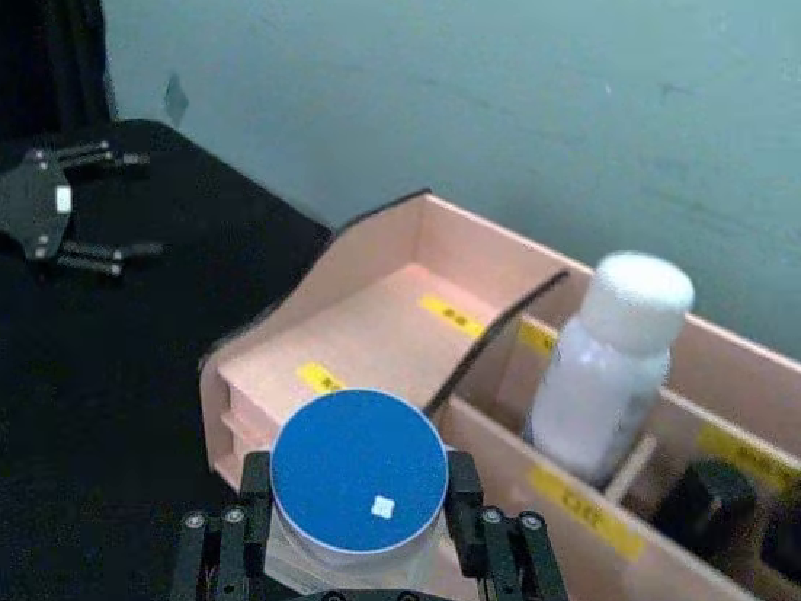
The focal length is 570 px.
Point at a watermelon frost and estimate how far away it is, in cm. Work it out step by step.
Position in the image: (356, 473)
Edges: (359, 389), (359, 575)
Span in the image = 575 - 389 = 186 px
Physical span ≈ 4.7 cm
Depth = focal length · physical span / span in the image = 570 · 4.7 / 186 = 14.4 cm
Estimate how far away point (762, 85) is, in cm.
29.5
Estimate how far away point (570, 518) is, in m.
0.248
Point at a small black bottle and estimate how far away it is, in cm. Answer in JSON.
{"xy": [698, 501], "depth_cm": 22.7}
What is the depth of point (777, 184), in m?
0.305
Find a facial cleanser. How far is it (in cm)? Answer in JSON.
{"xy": [604, 364], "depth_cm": 22.4}
